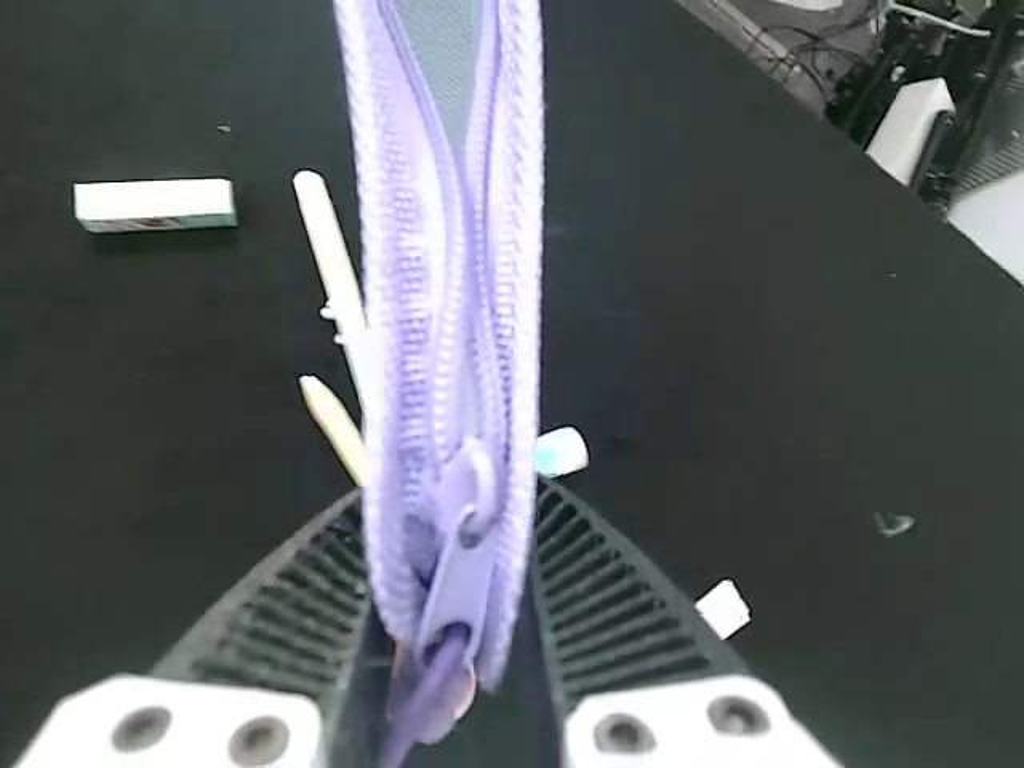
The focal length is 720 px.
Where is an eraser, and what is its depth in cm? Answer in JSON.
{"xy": [154, 202], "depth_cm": 32.2}
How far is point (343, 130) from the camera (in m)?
0.36
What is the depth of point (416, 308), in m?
0.10
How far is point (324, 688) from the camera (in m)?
0.08
